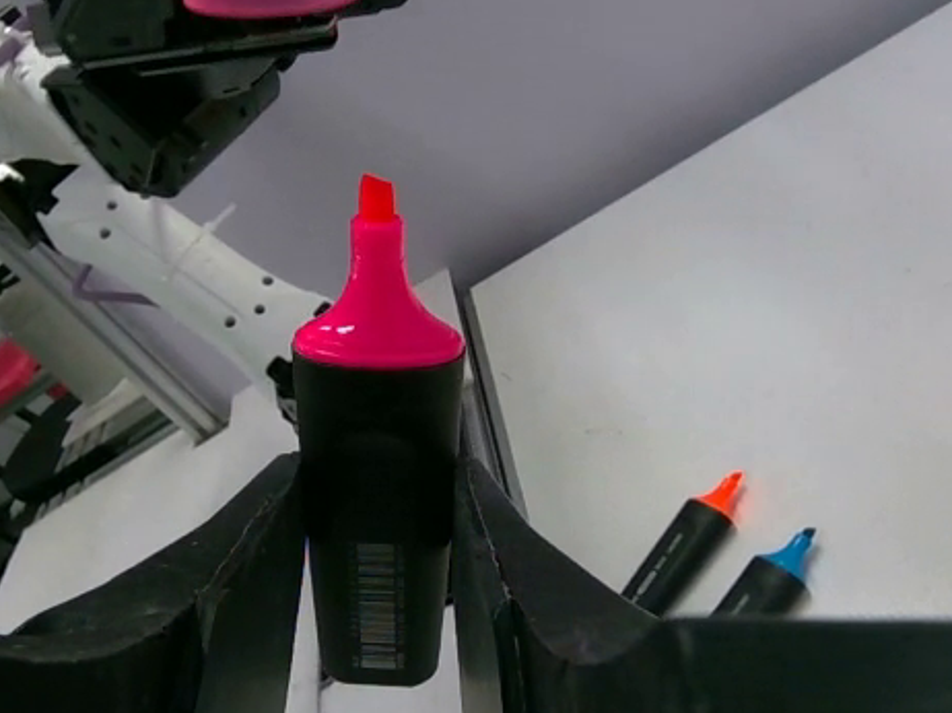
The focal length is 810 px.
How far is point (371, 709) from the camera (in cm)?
46.3
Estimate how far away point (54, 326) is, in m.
1.07
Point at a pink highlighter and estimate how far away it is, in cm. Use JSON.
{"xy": [380, 367], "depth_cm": 12.5}
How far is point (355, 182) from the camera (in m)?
0.74
